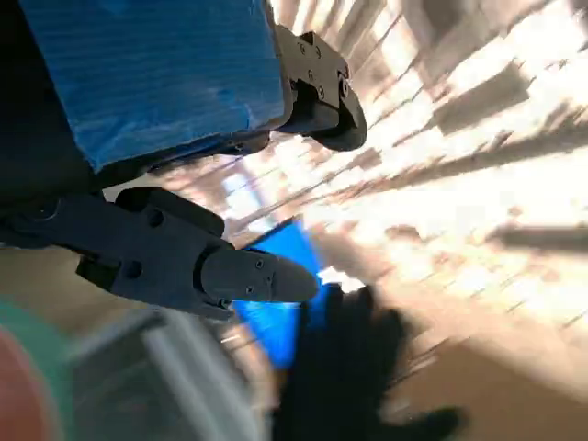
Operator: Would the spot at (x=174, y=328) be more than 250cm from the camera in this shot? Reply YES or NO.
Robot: NO
